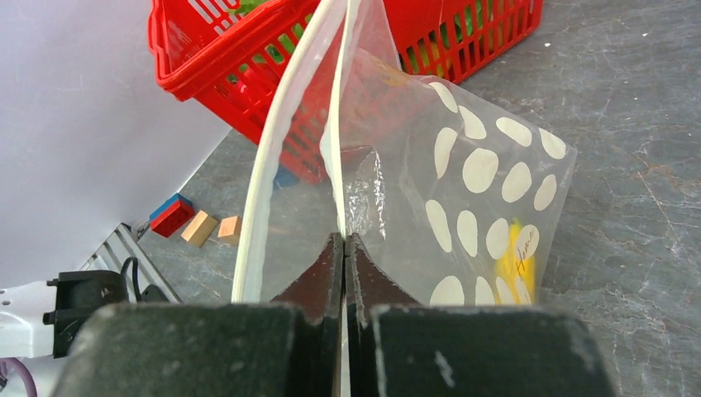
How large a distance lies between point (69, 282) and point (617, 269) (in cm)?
52.9

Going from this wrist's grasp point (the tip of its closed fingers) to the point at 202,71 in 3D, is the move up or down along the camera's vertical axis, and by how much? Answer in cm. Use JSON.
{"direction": "up", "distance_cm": 12.9}

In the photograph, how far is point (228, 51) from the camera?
308mm

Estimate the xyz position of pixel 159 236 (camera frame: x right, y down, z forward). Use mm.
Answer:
(-325, 63, 613)

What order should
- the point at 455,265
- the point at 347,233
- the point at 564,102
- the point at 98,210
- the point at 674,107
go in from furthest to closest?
1. the point at 98,210
2. the point at 564,102
3. the point at 674,107
4. the point at 455,265
5. the point at 347,233

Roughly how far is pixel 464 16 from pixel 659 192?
262 mm

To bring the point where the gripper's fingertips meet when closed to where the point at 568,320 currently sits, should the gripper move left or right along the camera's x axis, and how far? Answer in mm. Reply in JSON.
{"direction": "right", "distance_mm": 22}

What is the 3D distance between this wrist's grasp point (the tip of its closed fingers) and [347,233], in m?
0.009

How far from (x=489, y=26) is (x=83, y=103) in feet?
2.042

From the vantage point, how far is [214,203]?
0.594 meters

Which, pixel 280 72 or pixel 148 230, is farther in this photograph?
pixel 148 230

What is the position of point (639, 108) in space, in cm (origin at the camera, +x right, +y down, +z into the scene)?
(29.9, -9.4, 36.4)

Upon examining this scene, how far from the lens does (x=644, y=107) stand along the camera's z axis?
36.3 cm

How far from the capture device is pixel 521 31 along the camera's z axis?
1.504 feet

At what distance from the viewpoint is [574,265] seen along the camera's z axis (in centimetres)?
31.8

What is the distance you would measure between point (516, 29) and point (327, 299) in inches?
19.38

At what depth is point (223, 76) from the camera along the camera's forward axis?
0.325 metres

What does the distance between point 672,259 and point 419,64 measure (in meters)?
0.310

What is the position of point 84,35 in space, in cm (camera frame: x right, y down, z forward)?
(-40.7, -25.3, 54.6)

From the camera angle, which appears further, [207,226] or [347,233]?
[207,226]

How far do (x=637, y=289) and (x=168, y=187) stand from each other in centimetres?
75.0

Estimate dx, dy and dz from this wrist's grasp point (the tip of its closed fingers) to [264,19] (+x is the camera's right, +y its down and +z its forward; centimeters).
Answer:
(-7.0, -17.0, 15.3)

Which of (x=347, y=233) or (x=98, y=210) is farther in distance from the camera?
(x=98, y=210)

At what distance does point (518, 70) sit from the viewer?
0.457 metres

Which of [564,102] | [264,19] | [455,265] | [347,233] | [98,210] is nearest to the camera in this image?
[347,233]

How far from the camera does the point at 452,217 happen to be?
208 millimetres

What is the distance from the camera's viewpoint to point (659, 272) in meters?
0.289
